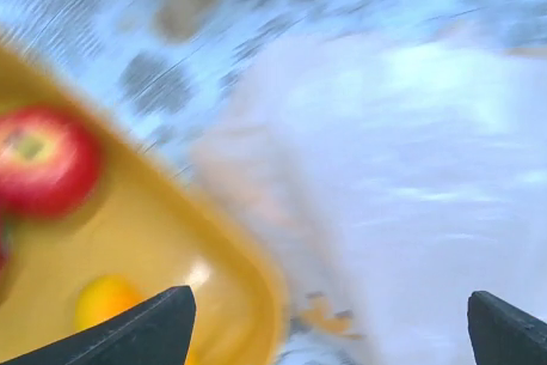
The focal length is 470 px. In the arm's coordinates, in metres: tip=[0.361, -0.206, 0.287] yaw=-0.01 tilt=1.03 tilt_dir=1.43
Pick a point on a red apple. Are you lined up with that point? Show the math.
Red apple: pixel (36, 156)
Where the gripper would land if it went straight down: (282, 305)
Error right in the picture ≈ -0.167 m
Error up in the picture ≈ 0.099 m
Picture right, in the arm's axes = (cos(yaw), sin(yaw)) = (cos(-0.01), sin(-0.01)) = (1.000, -0.010)
Picture up, in the arm's axes = (-sin(yaw), cos(yaw)) = (0.010, 1.000)
Move = error right * picture right + error up * picture up = -0.167 * (1.000, -0.010) + 0.099 * (0.010, 1.000) = (-0.166, 0.101) m
New position = tip + move = (0.361, -0.206) + (-0.166, 0.101) = (0.195, -0.105) m
Distance to move = sqrt((-0.166)^2 + 0.101^2) = 0.194 m
Lined up (within 0.02 m)? 0.194 >= 0.02, so no
